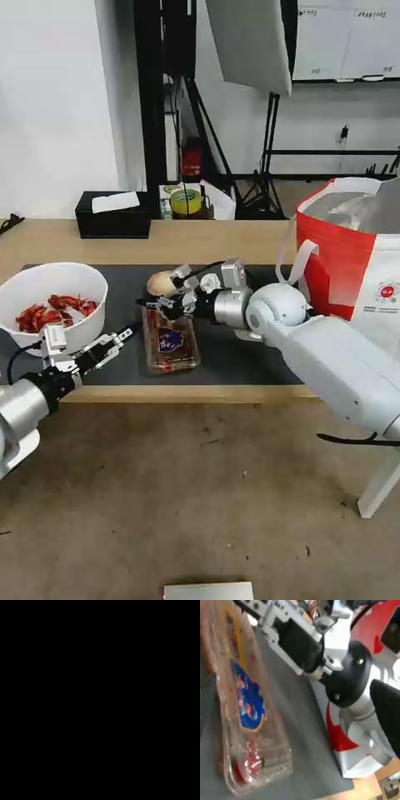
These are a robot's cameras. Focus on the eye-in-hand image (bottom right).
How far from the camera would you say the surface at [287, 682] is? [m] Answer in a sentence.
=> The z-distance from the camera to the surface at [287, 682] is 0.394 metres.
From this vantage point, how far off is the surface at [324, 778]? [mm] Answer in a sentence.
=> The depth of the surface at [324, 778] is 369 millimetres.
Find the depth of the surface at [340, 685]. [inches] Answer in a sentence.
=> The estimated depth of the surface at [340, 685] from the camera is 9.0 inches.
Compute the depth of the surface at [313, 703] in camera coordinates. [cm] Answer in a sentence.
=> The estimated depth of the surface at [313, 703] from the camera is 46.7 centimetres.
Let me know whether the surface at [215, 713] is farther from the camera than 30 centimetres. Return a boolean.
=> false
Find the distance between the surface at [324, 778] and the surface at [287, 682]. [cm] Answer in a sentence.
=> Between the surface at [324, 778] and the surface at [287, 682], the distance is 14.8 centimetres.
